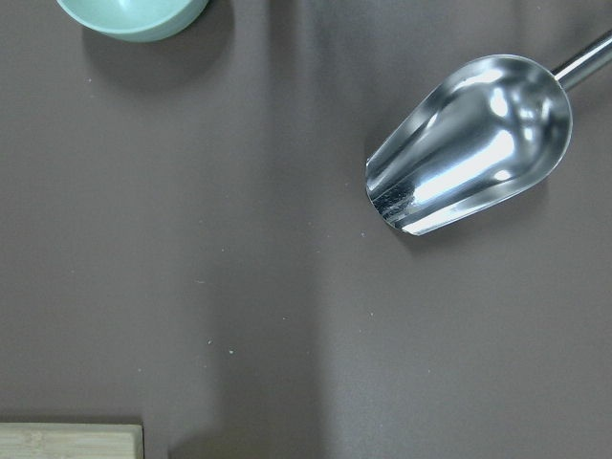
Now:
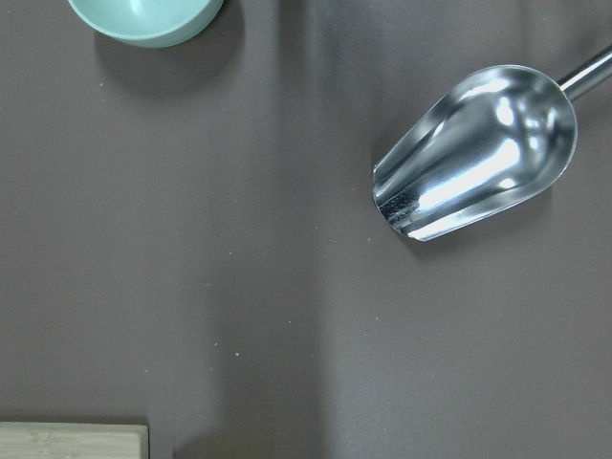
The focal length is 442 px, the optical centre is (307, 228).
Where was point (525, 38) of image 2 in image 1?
[519, 28]
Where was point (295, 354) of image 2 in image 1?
[289, 351]
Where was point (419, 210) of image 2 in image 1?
[413, 204]
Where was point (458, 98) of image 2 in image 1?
[451, 90]
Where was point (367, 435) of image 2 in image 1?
[363, 432]
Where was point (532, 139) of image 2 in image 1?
[526, 130]
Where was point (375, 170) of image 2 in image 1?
[368, 164]
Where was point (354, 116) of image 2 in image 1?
[346, 109]
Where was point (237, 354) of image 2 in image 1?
[231, 352]
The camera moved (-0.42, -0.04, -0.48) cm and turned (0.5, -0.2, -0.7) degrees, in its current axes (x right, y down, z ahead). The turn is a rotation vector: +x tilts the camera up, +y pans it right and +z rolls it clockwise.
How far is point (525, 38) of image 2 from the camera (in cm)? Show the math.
In image 1: (519, 28)
Lens distortion: small
Corrected for the turn = (519, 28) rotated by (-0.5, 0.2, 0.7) degrees = (522, 35)
Disparity in x = 522 - 525 = -3 px, too small to triangulate
Depth ≈ 35.8 cm
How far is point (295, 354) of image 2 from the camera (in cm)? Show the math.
In image 1: (289, 351)
Lens distortion: small
Corrected for the turn = (289, 351) rotated by (-0.5, 0.2, 0.7) degrees = (289, 355)
Disparity in x = 289 - 295 = -6 px, too small to triangulate
Depth ≈ 36.2 cm
